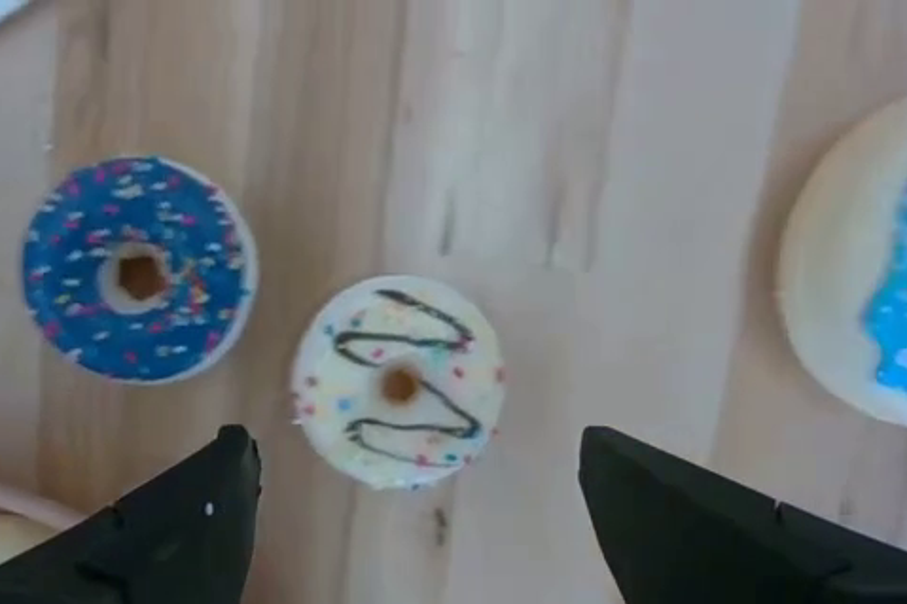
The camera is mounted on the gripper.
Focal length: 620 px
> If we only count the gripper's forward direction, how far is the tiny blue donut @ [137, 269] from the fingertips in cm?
3.1 centimetres.
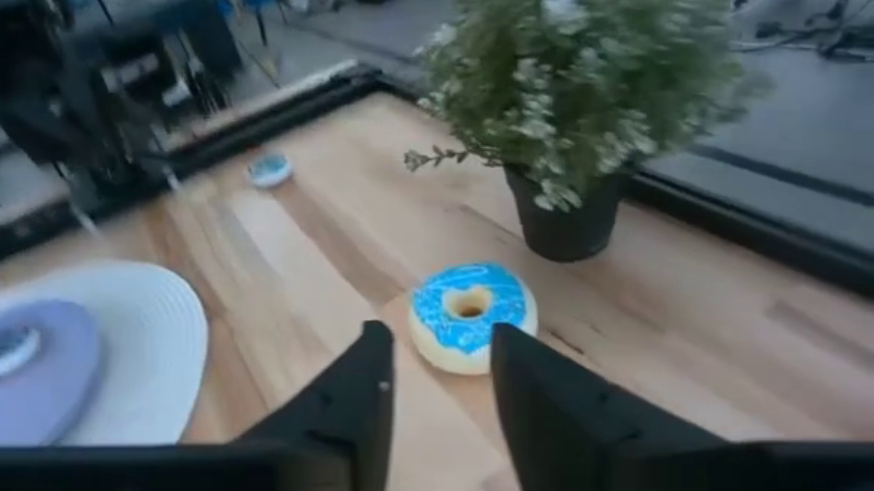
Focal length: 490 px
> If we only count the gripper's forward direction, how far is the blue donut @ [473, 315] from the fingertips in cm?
18.6 centimetres.
